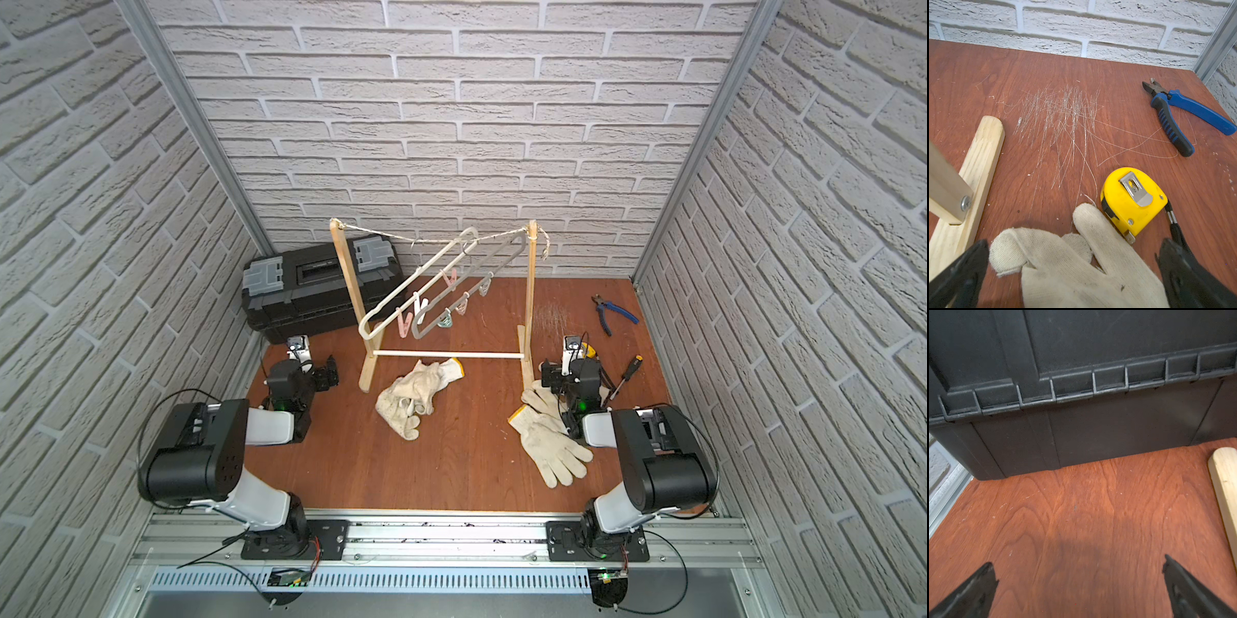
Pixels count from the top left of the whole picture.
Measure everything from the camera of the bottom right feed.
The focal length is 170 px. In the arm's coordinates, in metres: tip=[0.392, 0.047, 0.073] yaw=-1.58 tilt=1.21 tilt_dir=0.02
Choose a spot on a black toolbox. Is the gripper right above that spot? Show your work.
Black toolbox: pixel (1079, 376)
Spot straight below the gripper: (1088, 591)
Error right in the picture ~ 0.003 m
Error up in the picture ~ 0.109 m
Picture right, in the arm's axes = (cos(yaw), sin(yaw)) = (cos(-1.58), sin(-1.58)) = (-0.009, -1.000)
Picture up, in the arm's axes = (-sin(yaw), cos(yaw)) = (1.000, -0.009)
Move = error right * picture right + error up * picture up = 0.003 * (-0.009, -1.000) + 0.109 * (1.000, -0.009) = (0.109, -0.004) m
Goal = tip + move = (0.392, 0.047) + (0.109, -0.004) = (0.501, 0.043) m
Length of the move = sqrt(0.109**2 + (-0.004)**2) = 0.109 m
Lined up (within 0.02 m)? 0.109 >= 0.02, so no
